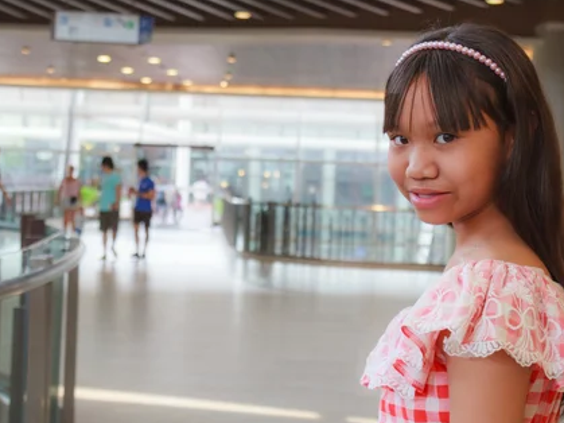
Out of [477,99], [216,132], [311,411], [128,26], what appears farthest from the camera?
[216,132]

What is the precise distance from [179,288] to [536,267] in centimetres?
1178

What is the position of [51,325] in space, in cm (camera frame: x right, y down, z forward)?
(-91, 45, 416)

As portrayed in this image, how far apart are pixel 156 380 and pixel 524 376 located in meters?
6.07

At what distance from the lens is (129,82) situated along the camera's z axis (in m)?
30.8

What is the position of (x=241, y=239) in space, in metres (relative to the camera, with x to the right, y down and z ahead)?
(-0.81, 0.55, 20.95)

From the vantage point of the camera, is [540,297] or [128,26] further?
[128,26]

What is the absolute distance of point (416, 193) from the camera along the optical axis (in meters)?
1.30

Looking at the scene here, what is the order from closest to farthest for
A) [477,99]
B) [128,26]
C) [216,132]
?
1. [477,99]
2. [128,26]
3. [216,132]

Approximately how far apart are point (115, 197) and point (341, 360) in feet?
32.2

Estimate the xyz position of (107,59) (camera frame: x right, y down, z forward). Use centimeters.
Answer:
(-409, -354, 2446)

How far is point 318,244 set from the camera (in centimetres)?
2002

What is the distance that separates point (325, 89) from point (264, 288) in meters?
17.8

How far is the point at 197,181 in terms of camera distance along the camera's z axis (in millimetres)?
32228

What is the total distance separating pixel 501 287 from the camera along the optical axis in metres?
1.21

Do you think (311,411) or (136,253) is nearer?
(311,411)

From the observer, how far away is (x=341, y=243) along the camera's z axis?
20.1 meters

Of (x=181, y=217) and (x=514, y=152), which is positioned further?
(x=181, y=217)

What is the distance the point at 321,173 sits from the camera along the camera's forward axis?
32.0 metres

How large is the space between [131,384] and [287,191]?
25.2m

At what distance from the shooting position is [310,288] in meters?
14.0

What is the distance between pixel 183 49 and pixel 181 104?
33.1 feet

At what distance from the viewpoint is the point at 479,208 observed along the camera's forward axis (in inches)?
51.4
